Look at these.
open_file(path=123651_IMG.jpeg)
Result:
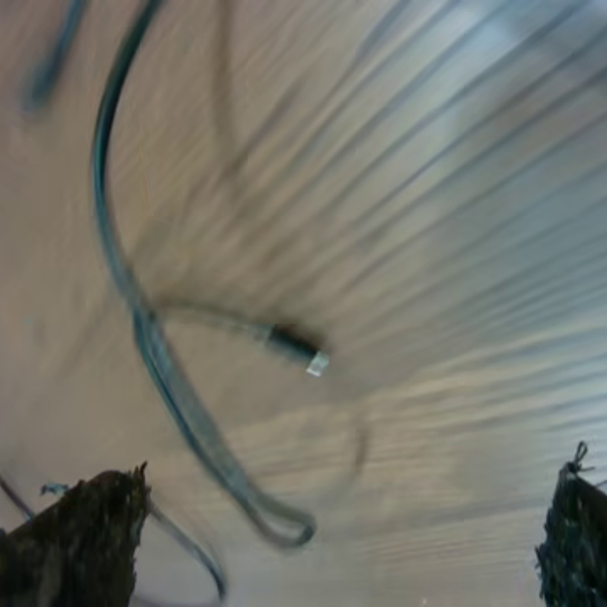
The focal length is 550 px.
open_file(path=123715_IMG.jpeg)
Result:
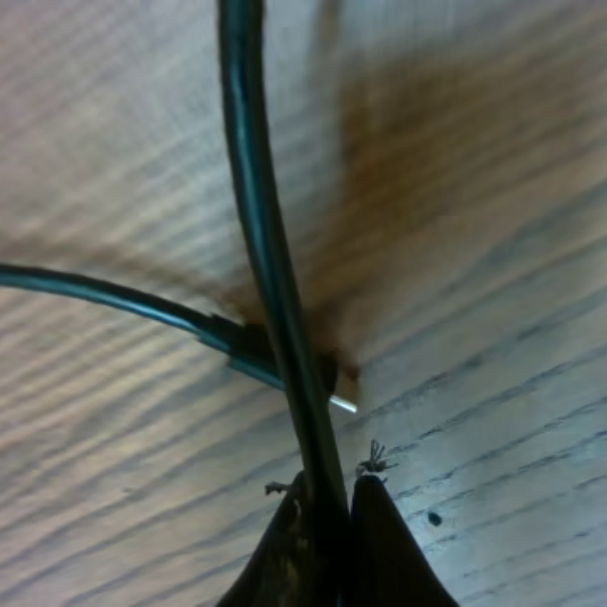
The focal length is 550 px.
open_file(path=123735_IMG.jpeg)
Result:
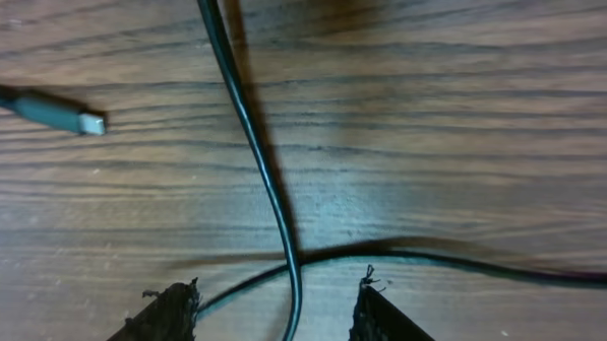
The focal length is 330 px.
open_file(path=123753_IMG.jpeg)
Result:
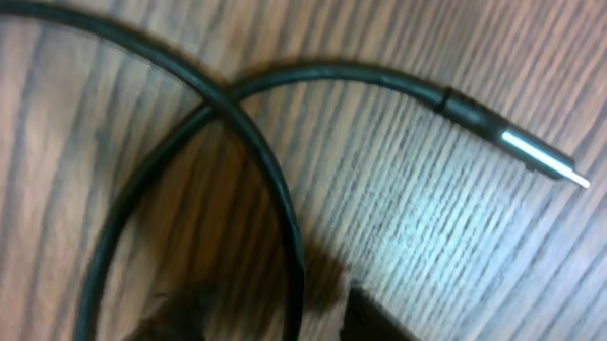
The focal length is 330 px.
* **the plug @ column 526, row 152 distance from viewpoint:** 8.4cm
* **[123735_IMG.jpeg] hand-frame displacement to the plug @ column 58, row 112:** 7.9cm to the left; 4.5cm up; 4.4cm forward
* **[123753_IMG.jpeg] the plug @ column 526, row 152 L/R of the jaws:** right
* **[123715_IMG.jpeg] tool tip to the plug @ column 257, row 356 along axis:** 3.2cm
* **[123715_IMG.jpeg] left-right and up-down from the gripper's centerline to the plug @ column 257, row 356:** 2.0cm to the left; 1.1cm up
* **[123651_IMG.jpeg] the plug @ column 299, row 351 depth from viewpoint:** 25.6cm
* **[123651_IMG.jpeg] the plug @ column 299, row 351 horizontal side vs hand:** left
